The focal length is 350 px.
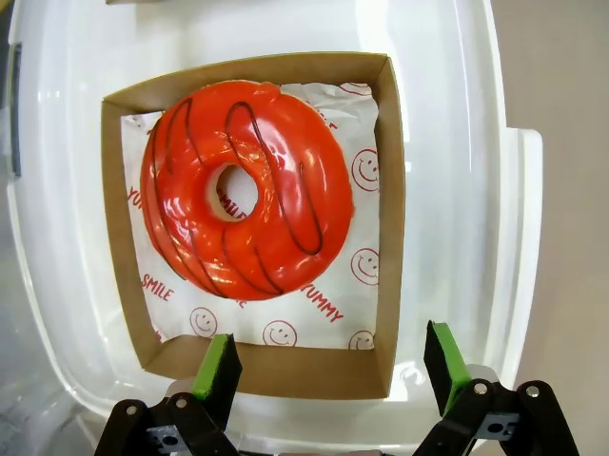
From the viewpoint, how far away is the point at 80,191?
0.618 ft

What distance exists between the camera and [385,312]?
0.486 ft

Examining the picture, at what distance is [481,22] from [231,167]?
0.433 feet

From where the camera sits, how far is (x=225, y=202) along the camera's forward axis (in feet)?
0.523

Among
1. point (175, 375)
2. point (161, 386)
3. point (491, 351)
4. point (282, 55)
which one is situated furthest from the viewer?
point (161, 386)

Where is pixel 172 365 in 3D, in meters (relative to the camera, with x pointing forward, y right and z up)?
(0.168, -0.071, -0.071)

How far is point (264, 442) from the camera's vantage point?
17.3 centimetres

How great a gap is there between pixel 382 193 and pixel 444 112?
4.8 centimetres

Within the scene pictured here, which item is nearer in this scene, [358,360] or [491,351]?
[491,351]

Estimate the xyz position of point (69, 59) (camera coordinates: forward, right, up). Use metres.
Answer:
(0.168, -0.154, 0.114)

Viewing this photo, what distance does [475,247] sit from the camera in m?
0.149

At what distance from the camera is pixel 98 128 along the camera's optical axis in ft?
0.574

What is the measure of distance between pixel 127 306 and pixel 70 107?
0.438 ft

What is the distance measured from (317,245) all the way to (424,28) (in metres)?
0.110

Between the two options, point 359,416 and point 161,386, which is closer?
point 359,416

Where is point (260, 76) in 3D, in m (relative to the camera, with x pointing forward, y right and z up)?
(0.128, -0.018, 0.063)

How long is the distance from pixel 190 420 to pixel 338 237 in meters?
0.084

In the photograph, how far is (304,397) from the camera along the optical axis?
14.9 centimetres

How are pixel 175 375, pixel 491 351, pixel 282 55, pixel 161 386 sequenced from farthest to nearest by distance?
pixel 161 386, pixel 175 375, pixel 491 351, pixel 282 55

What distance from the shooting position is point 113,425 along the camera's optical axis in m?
0.081

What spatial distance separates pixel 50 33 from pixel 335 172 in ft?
0.751

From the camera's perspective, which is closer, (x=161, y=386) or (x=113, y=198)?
(x=113, y=198)

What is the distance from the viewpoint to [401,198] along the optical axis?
0.416 ft
